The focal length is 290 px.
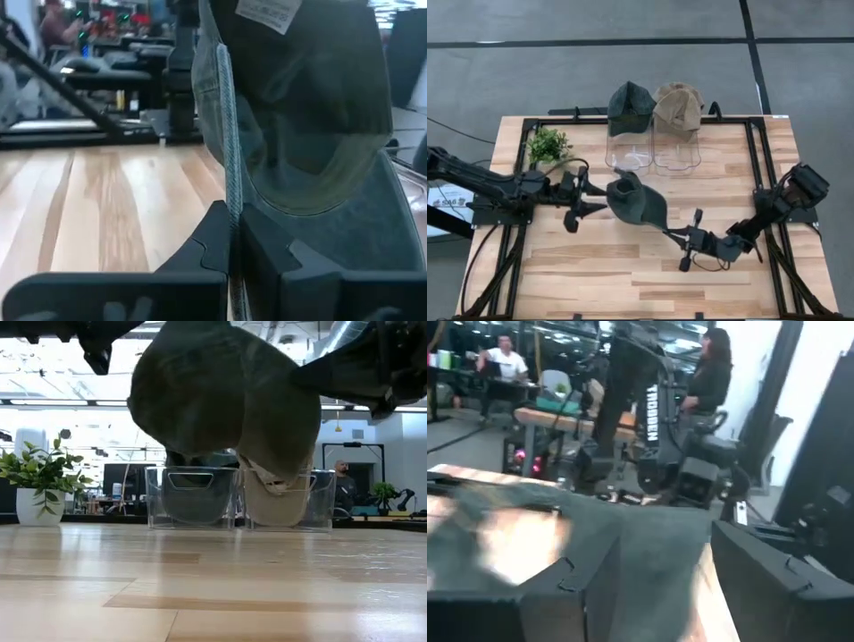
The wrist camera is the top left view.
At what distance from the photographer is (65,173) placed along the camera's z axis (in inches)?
17.75

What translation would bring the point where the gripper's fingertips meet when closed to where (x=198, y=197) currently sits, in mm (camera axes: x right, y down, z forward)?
(-29, 34, 310)

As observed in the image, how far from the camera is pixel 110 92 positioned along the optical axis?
3.446 ft

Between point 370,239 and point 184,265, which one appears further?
point 370,239

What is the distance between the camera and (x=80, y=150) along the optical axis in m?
0.538

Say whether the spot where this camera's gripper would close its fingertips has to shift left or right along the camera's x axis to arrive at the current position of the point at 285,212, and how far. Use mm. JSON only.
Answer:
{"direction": "right", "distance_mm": 30}

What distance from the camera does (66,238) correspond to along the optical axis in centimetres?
31.2

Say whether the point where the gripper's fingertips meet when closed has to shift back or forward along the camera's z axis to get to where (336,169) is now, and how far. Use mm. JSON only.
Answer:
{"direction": "forward", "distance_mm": 61}

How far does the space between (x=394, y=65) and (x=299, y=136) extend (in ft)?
18.605

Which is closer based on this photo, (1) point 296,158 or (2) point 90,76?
(1) point 296,158

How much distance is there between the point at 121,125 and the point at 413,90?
553.8cm

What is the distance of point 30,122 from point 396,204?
682 mm

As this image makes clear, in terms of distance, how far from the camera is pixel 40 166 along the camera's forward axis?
0.467 m

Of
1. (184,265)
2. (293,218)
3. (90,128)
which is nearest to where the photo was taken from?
(184,265)

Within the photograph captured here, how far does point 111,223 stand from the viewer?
1.128 feet

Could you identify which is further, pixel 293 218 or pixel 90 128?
pixel 90 128

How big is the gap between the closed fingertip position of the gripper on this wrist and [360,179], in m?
0.098

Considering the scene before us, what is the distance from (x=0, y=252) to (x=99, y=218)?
103 mm

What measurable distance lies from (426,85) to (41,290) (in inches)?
233.56

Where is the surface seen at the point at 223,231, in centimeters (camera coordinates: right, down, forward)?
(0.3, 2.0, 7.9)

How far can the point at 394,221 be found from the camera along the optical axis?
16.6cm

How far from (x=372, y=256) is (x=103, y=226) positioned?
0.282 metres

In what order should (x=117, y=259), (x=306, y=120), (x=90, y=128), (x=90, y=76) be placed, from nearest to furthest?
(x=306, y=120), (x=117, y=259), (x=90, y=128), (x=90, y=76)

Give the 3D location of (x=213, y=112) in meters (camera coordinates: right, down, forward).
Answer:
(0.000, -0.020, 0.123)

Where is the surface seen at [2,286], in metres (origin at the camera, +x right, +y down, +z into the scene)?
(-0.187, 0.111, 0.247)

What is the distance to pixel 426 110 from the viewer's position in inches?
189.73

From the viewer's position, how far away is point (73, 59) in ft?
3.418
